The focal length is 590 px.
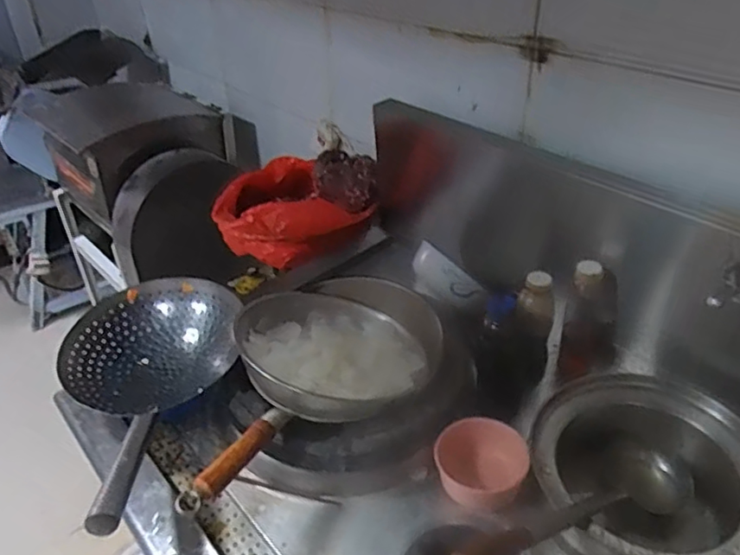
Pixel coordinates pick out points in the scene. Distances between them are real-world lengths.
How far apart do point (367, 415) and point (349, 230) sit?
22.41 inches

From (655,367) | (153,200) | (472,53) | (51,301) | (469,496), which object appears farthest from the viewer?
(51,301)

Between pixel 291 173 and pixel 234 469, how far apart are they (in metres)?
0.928

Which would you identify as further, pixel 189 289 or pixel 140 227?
pixel 140 227

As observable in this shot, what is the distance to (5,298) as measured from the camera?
2.301 m

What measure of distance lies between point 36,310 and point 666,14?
2.247 metres

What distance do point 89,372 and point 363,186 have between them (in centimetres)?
68.7

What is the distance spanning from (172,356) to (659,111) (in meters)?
0.938

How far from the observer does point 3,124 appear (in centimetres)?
186.9

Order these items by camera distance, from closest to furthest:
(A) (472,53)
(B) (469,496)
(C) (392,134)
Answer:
1. (B) (469,496)
2. (A) (472,53)
3. (C) (392,134)

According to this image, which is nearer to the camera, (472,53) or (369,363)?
(369,363)

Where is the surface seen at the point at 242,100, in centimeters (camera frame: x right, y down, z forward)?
(-40.0, -55.5, 186.3)

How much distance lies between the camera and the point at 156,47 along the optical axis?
233.3 cm

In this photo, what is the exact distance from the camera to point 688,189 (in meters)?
1.036

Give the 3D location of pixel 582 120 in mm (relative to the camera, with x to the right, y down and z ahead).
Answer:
(382, -282, 1062)

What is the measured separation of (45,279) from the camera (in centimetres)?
219.2

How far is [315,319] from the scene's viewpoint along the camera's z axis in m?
1.042

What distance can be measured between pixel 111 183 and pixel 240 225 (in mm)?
640

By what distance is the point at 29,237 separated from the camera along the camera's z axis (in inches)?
81.95

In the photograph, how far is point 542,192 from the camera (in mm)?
1130

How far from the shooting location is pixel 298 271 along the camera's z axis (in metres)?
1.292

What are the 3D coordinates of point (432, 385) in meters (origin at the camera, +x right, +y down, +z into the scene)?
(0.093, 0.161, 0.878)
